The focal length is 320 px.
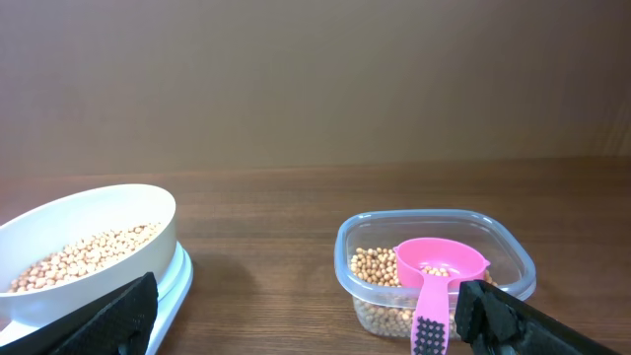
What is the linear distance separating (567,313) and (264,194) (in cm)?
41.5

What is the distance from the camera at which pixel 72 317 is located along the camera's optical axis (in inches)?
2.62

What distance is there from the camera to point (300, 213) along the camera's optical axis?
0.481m

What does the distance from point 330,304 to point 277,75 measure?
396 millimetres

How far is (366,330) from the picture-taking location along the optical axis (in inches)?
11.54

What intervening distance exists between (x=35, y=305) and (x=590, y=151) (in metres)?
0.818

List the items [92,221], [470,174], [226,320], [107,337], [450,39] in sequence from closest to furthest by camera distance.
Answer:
[107,337] < [226,320] < [92,221] < [450,39] < [470,174]

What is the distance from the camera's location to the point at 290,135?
610 millimetres

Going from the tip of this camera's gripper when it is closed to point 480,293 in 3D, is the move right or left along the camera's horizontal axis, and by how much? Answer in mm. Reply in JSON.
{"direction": "right", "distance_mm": 46}

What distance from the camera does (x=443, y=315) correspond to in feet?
0.681

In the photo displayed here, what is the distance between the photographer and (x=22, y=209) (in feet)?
1.819

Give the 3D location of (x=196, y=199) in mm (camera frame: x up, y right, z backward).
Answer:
(-39, -196, -540)

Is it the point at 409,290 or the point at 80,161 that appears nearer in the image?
the point at 409,290

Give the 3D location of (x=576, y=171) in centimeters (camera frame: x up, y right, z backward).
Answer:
(1.0, 45.3, -54.3)

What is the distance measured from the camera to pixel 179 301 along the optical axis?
321 mm

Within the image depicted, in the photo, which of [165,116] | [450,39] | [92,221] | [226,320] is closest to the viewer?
[226,320]

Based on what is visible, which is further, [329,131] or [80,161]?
[80,161]

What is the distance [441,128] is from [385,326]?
0.420 m

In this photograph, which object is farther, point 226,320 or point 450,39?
point 450,39

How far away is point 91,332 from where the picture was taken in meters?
0.067

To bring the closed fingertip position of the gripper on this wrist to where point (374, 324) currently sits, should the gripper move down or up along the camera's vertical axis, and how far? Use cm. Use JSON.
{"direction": "down", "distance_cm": 9.5}

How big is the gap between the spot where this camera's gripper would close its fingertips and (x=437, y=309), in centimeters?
15.5

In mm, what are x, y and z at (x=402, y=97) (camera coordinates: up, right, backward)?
(141, 160, -566)

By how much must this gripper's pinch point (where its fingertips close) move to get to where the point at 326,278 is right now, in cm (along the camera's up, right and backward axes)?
(-7.9, 1.6, -26.1)

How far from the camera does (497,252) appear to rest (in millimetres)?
297

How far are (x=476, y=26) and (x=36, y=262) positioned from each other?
2.168ft

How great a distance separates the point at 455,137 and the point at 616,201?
245 mm
